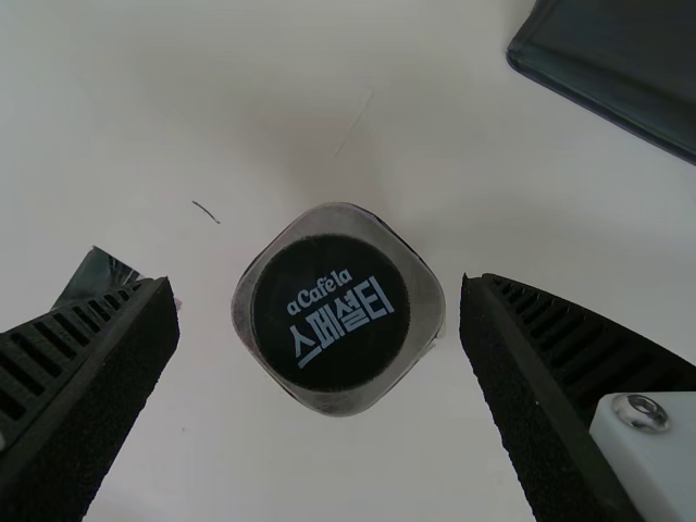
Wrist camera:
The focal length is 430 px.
<question>i need the depth for the spot at pixel [144, 380]
Answer in a sentence.</question>
<answer>The spot at pixel [144, 380] sits 98mm from the camera.</answer>
<question>i need the depth for the spot at pixel [480, 24]
Answer in a sentence.</question>
<answer>The spot at pixel [480, 24] sits 280mm from the camera.</answer>
<question>i need the depth for the spot at pixel [409, 81]
Answer in a sentence.</question>
<answer>The spot at pixel [409, 81] sits 277mm from the camera.</answer>
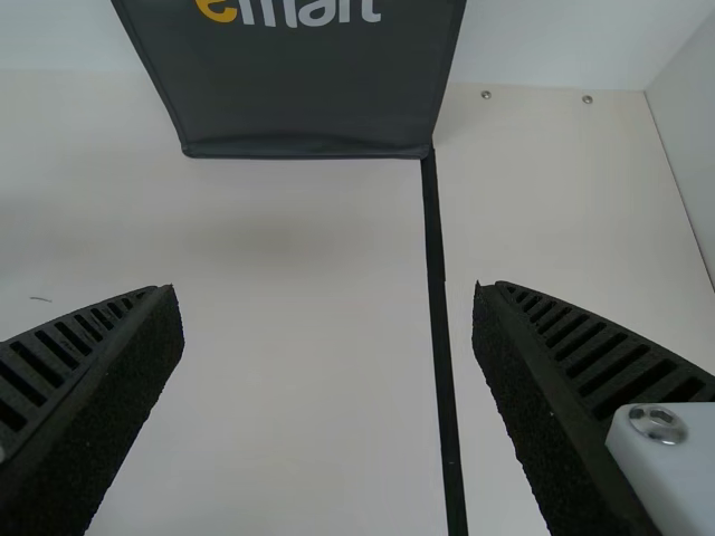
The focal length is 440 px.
<question>i need the depth for the spot at pixel [530, 324]
Answer in a sentence.</question>
<answer>The spot at pixel [530, 324] sits 94mm from the camera.</answer>
<question>i need the depth for the spot at pixel [581, 97]
Answer in a sentence.</question>
<answer>The spot at pixel [581, 97] sits 595mm from the camera.</answer>
<question>i need the depth for the spot at pixel [69, 86]
Answer in a sentence.</question>
<answer>The spot at pixel [69, 86] sits 560mm from the camera.</answer>
